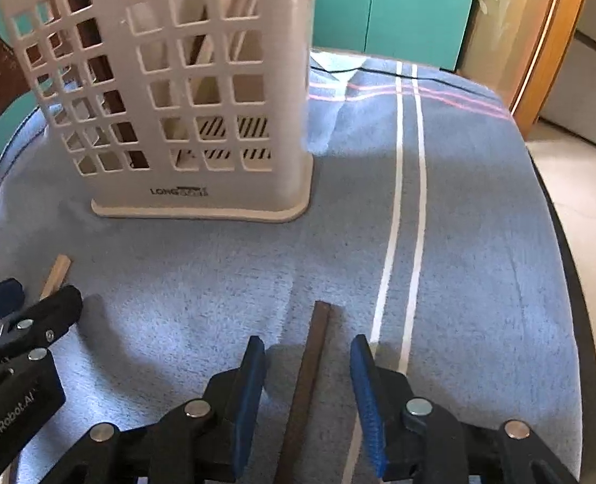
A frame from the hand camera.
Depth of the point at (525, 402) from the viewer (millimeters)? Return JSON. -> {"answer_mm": 97}
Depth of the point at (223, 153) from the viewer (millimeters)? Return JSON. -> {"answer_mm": 142}
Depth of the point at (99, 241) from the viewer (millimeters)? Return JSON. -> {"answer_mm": 161}
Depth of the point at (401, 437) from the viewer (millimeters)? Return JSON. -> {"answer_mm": 65}
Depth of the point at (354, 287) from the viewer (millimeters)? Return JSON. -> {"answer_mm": 140}
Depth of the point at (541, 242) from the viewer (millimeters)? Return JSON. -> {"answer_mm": 141}
